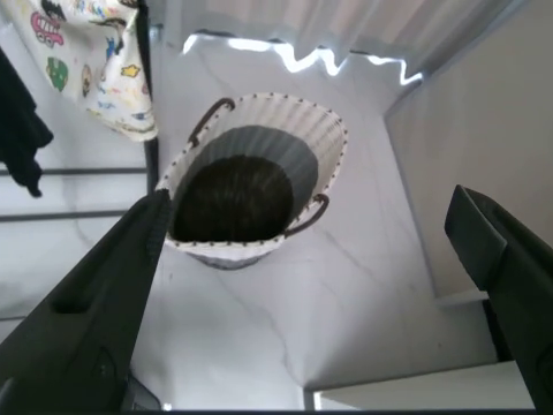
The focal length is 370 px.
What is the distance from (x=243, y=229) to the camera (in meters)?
1.223

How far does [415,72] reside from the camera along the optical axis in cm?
165.9

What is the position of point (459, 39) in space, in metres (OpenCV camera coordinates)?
(0.724, -0.664, 1.455)

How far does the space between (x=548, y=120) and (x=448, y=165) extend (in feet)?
1.122

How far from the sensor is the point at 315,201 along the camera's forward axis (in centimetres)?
83.6

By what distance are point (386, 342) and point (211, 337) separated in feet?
1.959

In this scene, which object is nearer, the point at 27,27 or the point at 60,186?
the point at 27,27

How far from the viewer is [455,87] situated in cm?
126.0

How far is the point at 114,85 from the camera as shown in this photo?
50.7 cm

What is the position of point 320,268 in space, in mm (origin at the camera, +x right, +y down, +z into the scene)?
(153, 209, 1283)

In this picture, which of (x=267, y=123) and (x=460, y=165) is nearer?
(x=267, y=123)

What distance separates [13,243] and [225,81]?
875 millimetres

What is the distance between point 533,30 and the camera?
1.030 m

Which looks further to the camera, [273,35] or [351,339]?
[273,35]

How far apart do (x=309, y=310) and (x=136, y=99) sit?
0.911 m

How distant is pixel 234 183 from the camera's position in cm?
122.4

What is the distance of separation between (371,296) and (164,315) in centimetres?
69.6

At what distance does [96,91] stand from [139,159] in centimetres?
71.8

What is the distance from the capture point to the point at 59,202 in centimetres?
113.1

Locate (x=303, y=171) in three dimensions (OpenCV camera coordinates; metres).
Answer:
(0.083, -0.110, 1.140)

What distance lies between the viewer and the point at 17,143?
1.746 ft

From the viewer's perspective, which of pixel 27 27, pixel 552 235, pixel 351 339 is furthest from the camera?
pixel 351 339

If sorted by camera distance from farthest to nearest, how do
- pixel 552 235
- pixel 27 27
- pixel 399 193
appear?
1. pixel 399 193
2. pixel 552 235
3. pixel 27 27
